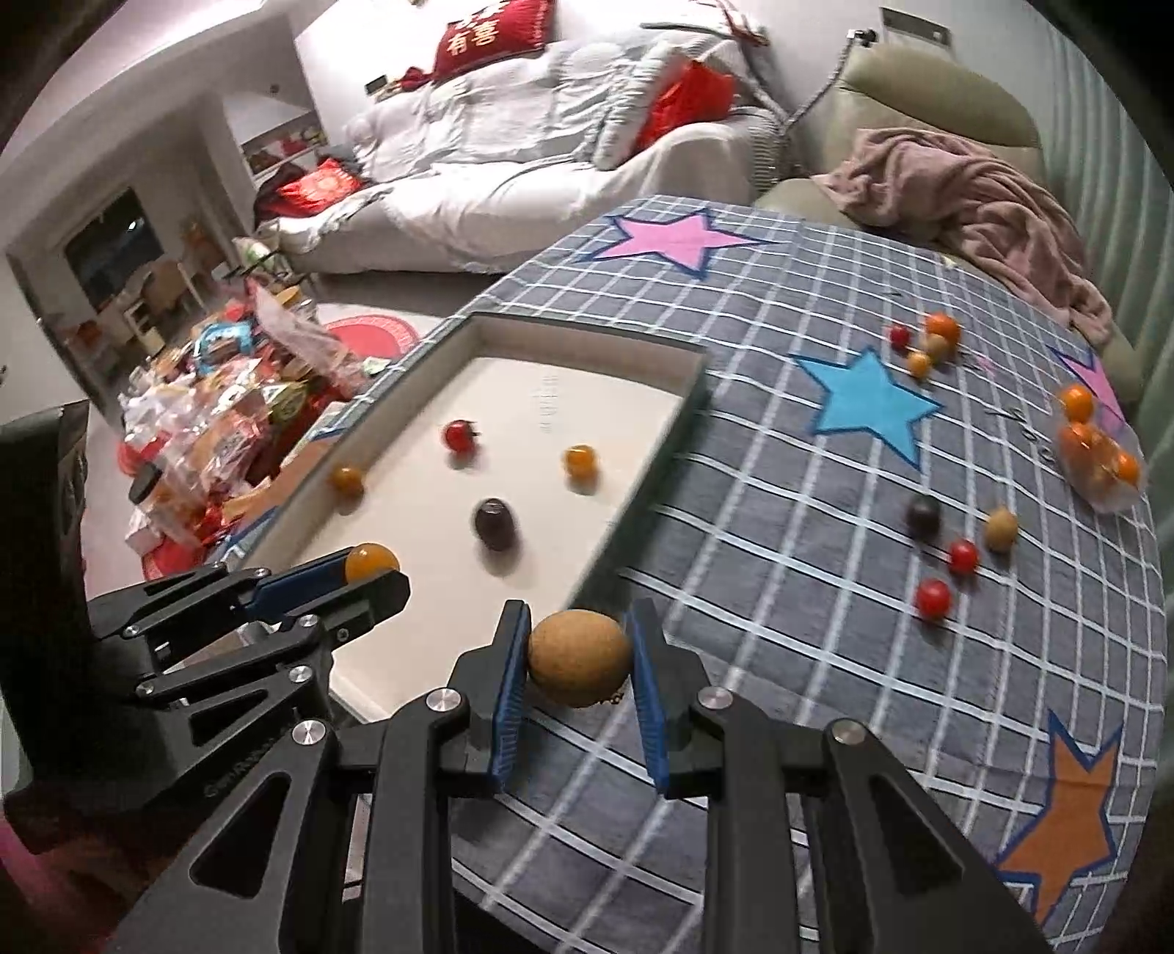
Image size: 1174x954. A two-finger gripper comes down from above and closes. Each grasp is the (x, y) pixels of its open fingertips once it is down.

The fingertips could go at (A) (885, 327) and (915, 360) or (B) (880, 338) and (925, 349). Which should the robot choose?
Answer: A

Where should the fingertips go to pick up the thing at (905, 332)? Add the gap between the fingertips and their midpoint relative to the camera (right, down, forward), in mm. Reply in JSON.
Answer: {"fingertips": [[886, 328], [911, 360]], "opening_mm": 48, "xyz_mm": [283, -139, 304]}

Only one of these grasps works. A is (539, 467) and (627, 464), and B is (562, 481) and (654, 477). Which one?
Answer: A

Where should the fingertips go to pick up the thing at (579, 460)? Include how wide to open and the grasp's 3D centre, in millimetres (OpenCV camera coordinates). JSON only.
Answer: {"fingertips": [[561, 440], [613, 500]], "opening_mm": 59, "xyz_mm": [6, -20, 271]}

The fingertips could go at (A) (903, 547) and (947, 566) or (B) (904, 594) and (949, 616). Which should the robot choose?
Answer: B

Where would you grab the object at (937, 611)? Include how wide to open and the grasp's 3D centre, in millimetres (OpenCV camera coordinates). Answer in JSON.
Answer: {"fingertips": [[905, 575], [947, 637]], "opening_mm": 44, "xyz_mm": [186, 55, 181]}

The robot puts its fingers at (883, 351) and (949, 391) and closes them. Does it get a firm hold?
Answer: Yes

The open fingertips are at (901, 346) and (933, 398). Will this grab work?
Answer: No

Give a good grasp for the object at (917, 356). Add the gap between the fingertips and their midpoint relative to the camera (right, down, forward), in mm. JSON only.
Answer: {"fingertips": [[895, 360], [938, 383]], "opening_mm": 43, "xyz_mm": [278, -106, 281]}

